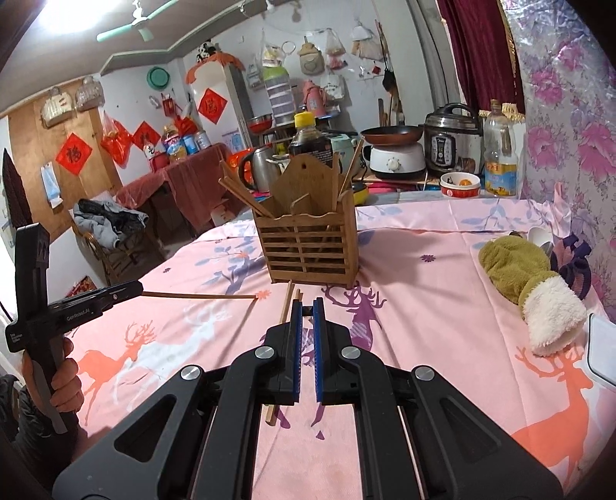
Query: Roughly how far is the spot at [400, 95] from the spot at [474, 378] in the actual scene? No need to be exact. Tell me briefly.
Result: I get 224 centimetres.
Query: Say whether the spot at [474, 378] is located less than 8 centimetres from the camera that shot this. Return a boolean.
Result: False
Query: Depth difference? the spot at [400, 95] vs. the spot at [379, 147]. No need to be exact. Tell me briefly.
Result: My estimate is 90 centimetres.
Query: From the camera's viewpoint, is the spot at [482, 278] closer in than the spot at [191, 129]? Return a boolean.
Result: True
Query: Where along the depth axis is the spot at [354, 97], counting from the camera? No need to be exact. Tell me briefly.
Result: 199 centimetres.
